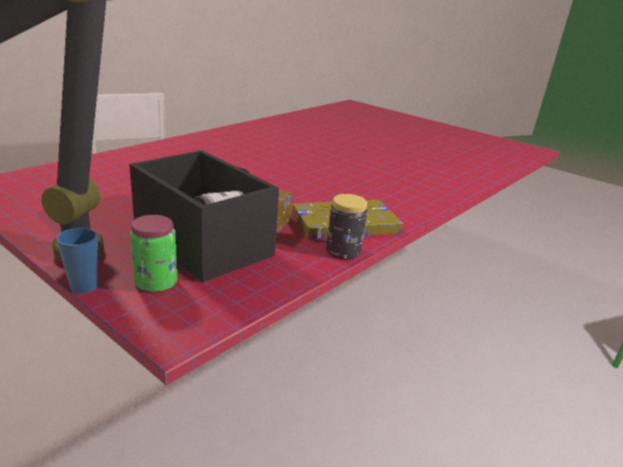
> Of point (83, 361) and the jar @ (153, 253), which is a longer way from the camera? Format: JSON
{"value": "point (83, 361)"}
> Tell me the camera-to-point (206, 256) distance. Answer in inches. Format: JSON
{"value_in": 42.1}
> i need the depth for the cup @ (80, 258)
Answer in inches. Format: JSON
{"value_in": 38.3}
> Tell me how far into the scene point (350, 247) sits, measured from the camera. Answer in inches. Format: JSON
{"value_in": 47.9}
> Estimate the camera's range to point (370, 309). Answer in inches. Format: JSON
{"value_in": 106.9}
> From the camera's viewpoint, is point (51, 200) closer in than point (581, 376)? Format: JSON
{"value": true}
